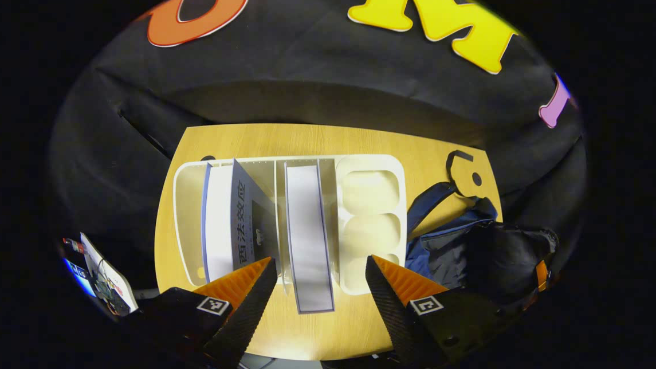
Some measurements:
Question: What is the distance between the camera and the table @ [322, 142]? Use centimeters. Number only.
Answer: 45.3

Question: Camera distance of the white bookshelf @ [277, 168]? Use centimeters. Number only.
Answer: 24.8

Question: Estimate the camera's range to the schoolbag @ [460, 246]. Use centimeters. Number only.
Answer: 35.5

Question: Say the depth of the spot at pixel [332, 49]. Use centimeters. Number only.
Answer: 23.9

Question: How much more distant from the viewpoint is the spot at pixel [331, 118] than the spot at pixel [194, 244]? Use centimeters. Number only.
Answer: 22.3

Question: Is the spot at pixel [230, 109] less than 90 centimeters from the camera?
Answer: Yes.

